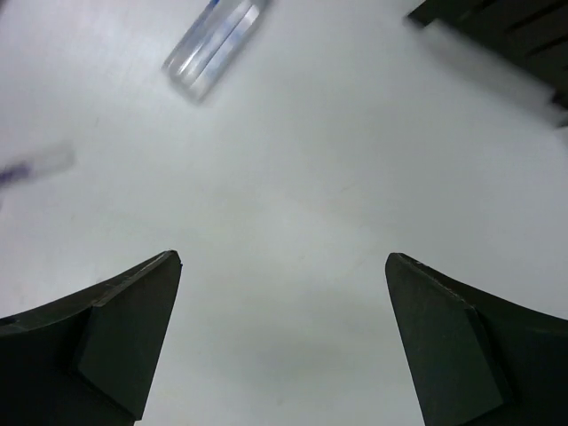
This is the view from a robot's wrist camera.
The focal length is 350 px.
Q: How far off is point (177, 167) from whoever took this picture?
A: It's 0.280 m away.
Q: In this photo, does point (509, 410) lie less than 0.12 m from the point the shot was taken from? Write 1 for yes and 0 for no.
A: 1
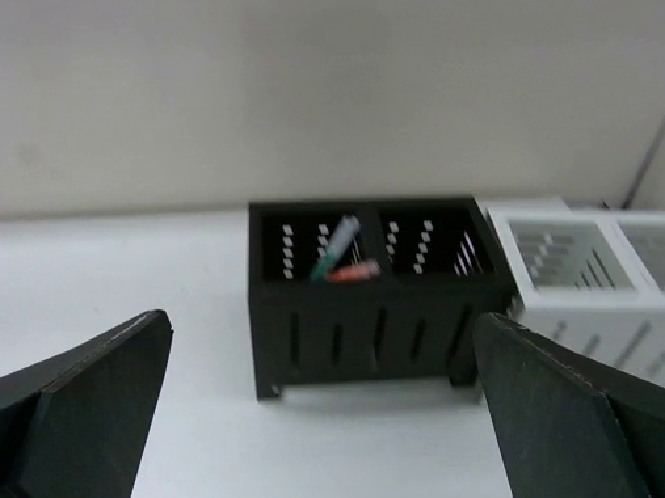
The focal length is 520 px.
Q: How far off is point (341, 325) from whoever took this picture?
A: It's 0.369 m away.
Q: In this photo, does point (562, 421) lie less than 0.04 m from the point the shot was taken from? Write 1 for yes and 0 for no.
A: 0
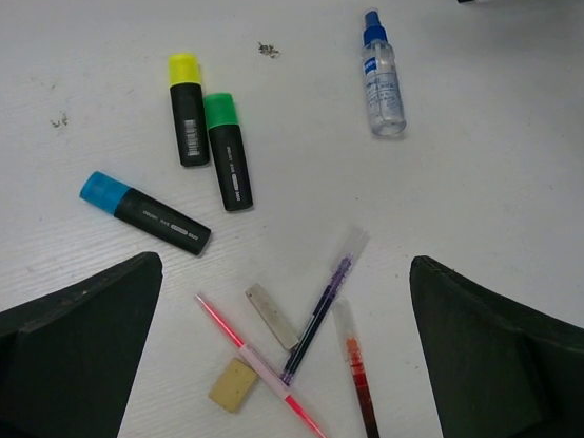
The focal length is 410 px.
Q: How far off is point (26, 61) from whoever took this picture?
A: It's 0.366 m away.
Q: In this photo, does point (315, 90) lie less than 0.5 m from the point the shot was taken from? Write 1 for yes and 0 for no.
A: 1
